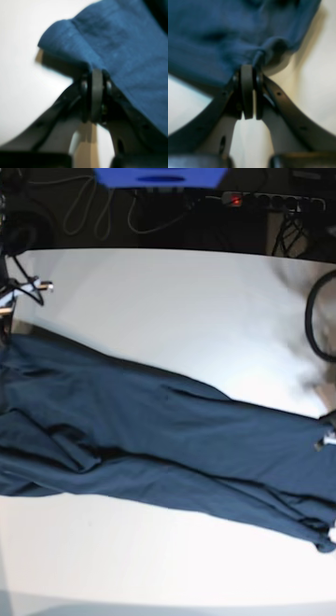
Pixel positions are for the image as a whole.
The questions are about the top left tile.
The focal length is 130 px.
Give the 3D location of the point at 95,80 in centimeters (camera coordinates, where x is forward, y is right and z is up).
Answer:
(10.2, 1.0, 0.3)

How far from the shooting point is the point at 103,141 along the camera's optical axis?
118 millimetres

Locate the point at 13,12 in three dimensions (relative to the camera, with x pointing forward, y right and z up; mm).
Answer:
(125, -67, 68)

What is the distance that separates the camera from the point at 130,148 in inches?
2.49

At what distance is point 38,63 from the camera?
11.9 centimetres

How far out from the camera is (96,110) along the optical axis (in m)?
0.101

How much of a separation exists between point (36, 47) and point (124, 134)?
10.5 centimetres

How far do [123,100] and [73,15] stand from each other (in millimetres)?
109

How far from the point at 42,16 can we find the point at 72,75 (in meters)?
0.067

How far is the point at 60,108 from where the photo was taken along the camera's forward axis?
0.245ft

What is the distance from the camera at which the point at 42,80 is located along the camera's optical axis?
0.117 metres

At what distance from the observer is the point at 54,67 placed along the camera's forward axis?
0.398 feet

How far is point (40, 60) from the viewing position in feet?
0.395

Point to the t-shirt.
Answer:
(150, 70)

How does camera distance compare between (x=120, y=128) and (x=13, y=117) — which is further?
(x=13, y=117)

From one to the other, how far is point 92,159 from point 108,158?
1.5cm

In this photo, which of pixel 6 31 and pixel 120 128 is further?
pixel 6 31
